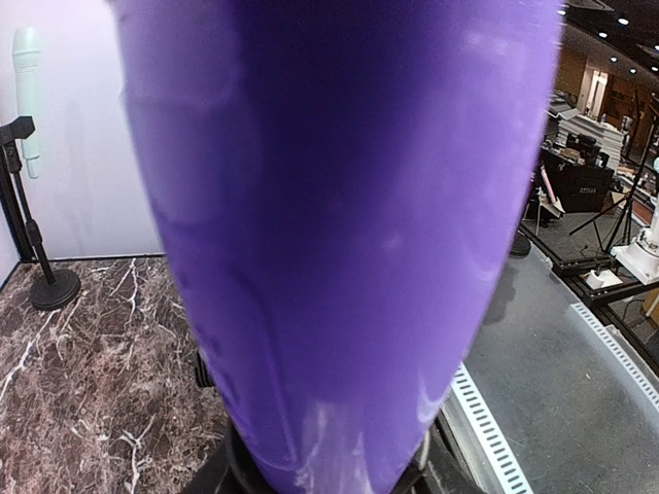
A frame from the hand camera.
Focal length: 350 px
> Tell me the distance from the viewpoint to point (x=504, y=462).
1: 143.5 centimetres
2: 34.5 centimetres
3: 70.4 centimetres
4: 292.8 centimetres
2: 34.5 centimetres
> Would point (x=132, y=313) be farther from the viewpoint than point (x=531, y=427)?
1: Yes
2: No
1: Yes
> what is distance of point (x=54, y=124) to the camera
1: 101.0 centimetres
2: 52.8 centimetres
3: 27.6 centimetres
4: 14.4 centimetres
2: 52.8 centimetres
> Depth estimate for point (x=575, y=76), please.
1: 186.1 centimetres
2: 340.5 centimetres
2: 340.5 centimetres
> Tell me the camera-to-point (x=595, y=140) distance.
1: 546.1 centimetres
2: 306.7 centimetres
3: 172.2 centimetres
2: 306.7 centimetres
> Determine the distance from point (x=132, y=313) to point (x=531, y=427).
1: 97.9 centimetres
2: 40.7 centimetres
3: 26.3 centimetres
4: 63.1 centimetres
4: 63.1 centimetres
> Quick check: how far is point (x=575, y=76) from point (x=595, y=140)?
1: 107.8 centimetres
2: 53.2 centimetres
1: 107.8 centimetres
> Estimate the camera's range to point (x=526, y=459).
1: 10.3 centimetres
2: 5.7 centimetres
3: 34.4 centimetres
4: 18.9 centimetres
3: 34.4 centimetres
